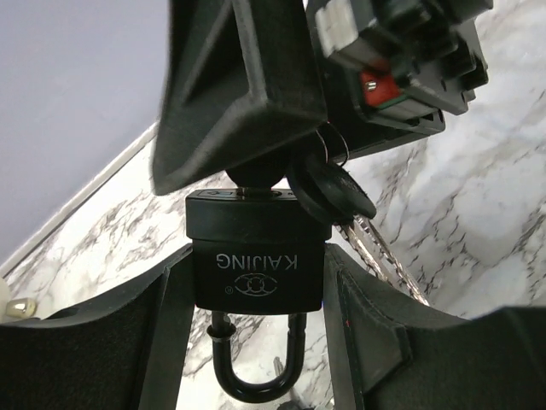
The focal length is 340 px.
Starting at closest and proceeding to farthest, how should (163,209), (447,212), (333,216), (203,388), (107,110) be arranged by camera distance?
(333,216) → (447,212) → (203,388) → (163,209) → (107,110)

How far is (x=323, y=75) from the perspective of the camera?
123 millimetres

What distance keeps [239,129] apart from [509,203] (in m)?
0.21

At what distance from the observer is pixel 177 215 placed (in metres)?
0.37

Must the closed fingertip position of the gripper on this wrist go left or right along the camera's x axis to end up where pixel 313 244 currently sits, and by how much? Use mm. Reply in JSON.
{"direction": "right", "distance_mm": 21}

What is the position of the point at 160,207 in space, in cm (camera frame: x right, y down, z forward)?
(-13.6, -0.2, 39.4)

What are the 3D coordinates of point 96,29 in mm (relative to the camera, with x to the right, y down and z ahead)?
(-220, -221, 406)

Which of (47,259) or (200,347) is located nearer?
(200,347)

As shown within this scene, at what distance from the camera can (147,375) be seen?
0.08 m

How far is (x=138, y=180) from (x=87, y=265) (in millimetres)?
124

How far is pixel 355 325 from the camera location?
0.281ft

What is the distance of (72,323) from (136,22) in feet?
1.52

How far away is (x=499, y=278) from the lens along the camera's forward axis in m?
0.20

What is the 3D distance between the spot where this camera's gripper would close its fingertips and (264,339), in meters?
0.13

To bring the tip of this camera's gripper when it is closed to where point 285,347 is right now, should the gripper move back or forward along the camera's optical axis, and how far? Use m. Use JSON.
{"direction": "forward", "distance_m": 0.094}

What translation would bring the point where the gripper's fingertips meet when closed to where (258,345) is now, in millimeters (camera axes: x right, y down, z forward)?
(-7, 85, 105)

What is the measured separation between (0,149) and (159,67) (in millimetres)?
239

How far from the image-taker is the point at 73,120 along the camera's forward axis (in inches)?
18.08

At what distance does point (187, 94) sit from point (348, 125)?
2.32 inches

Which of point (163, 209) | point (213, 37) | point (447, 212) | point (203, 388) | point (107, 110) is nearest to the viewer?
point (213, 37)

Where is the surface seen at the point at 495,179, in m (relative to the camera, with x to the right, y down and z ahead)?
(0.148, -0.020, 0.224)

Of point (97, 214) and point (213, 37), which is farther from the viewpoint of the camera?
point (97, 214)

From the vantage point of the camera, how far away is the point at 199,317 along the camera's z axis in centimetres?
29.3

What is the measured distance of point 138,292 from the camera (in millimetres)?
89

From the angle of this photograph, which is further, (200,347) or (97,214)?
(97,214)

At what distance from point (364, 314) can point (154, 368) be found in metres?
0.06

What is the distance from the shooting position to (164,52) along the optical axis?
458mm
